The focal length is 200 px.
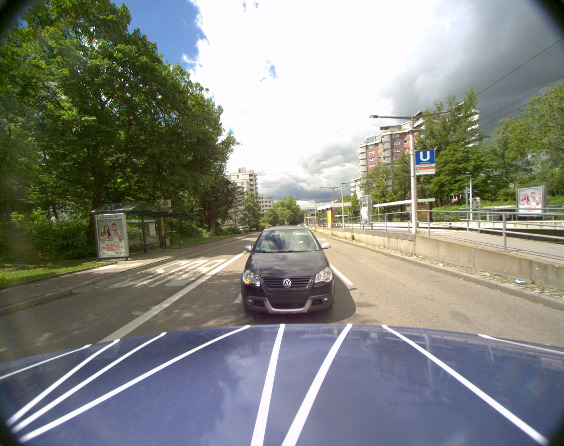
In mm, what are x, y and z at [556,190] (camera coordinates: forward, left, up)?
(29798, -41164, 5268)

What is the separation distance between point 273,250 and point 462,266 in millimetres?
5277

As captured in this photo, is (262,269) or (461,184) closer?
(262,269)

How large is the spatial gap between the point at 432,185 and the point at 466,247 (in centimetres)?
4274

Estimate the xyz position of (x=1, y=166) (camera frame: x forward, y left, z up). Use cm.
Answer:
(549, 782, 161)

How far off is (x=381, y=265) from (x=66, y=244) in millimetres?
16014

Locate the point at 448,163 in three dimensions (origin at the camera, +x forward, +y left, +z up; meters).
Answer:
(39.12, -32.63, 12.10)

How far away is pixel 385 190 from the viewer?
5079cm

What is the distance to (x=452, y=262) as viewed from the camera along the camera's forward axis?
5822 millimetres

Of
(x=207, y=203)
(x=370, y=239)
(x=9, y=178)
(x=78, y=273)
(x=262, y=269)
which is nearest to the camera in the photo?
(x=262, y=269)

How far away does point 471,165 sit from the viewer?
1371 inches

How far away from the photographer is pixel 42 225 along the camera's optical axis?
37.0ft

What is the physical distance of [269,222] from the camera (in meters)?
68.5

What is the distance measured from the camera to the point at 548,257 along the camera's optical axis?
176 inches

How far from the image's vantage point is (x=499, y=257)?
4.62 meters

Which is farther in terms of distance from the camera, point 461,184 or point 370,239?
point 461,184

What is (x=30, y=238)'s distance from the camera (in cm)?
1118

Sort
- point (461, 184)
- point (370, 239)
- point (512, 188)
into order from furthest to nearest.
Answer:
1. point (461, 184)
2. point (512, 188)
3. point (370, 239)

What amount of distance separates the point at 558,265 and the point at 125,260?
13.8 m

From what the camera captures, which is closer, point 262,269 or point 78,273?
point 262,269

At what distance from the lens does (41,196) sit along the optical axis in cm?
1335

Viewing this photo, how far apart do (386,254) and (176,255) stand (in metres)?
10.9

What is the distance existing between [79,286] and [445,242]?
1117 cm
